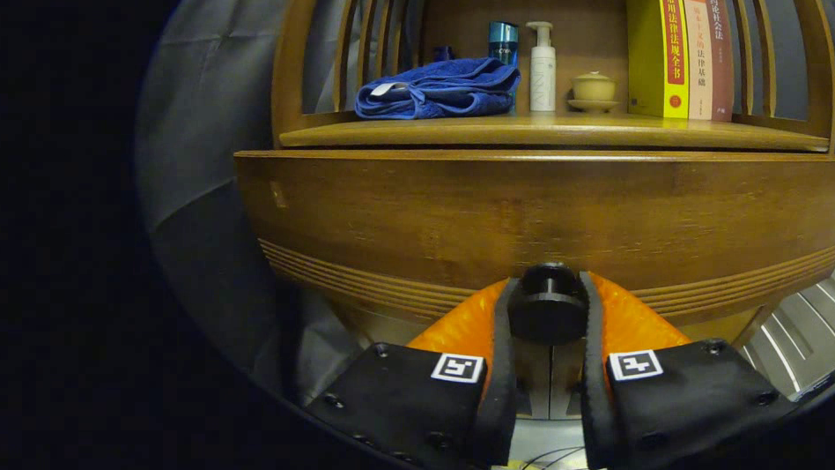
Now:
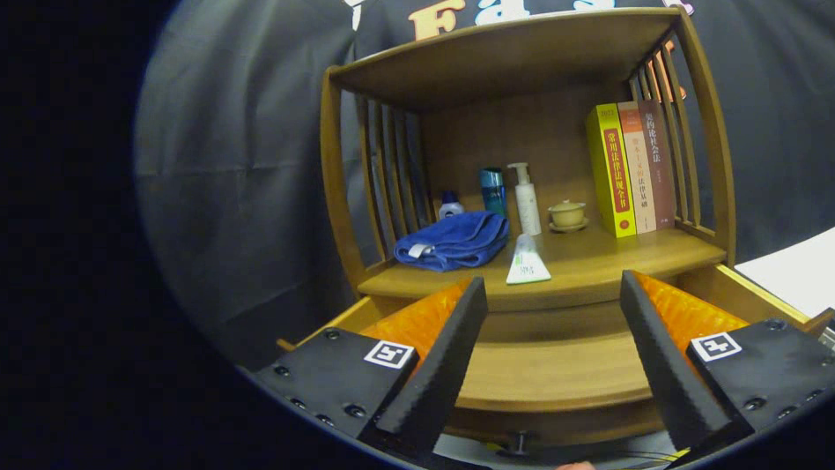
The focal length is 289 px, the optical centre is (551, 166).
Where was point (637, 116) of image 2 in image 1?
out of view
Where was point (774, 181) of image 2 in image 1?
hidden
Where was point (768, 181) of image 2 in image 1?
hidden
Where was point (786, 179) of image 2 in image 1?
hidden
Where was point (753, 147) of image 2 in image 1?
hidden
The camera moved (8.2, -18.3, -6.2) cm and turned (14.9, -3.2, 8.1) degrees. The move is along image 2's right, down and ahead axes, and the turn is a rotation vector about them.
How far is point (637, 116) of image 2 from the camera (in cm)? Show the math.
Match in image 1: out of view, so can't triangulate
Depth ~ 48.6 cm
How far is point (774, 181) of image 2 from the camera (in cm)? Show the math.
Match in image 1: hidden, so can't triangulate
Depth ~ 98.5 cm
